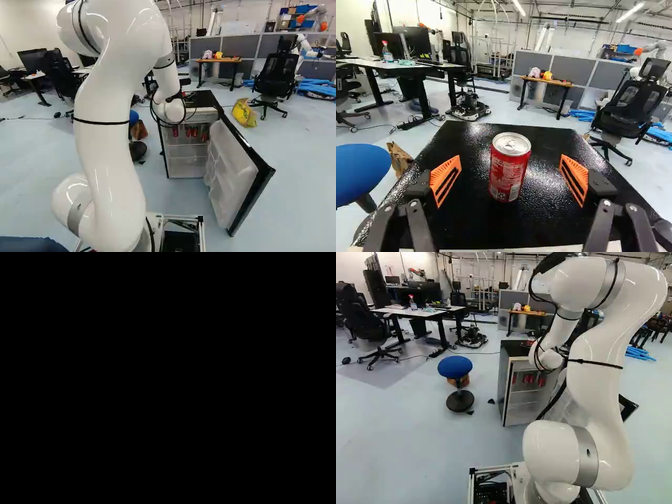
Tell which is farther away: point x=418, y=229 or point x=471, y=196.
a: point x=471, y=196
b: point x=418, y=229

a

What depth does the camera see the red drink can near x=510, y=166 at?
a: 54 millimeters
b: 120 millimeters
c: 81 millimeters
d: 177 millimeters

d

Is point x=530, y=26 in excess of 14000 millimeters from the lens?
a: Yes
b: No

b

Checking: how far is point x=622, y=89 from my camera right now?
a: 1316 millimeters
b: 2188 millimeters
c: 3636 millimeters
d: 6043 millimeters

a

Distance from camera to point x=528, y=84: does it exceed 2200 millimeters?
a: No
b: Yes

b

Give an estimate of the distance between point x=622, y=89 and the red drink can near x=510, y=166.
a: 1729 millimeters
b: 571 millimeters
c: 994 millimeters

a

Compute the norm of the vector from point x=406, y=116 to point x=418, y=229.
a: 2556 millimeters
b: 4659 millimeters
c: 769 millimeters
d: 1402 millimeters

a

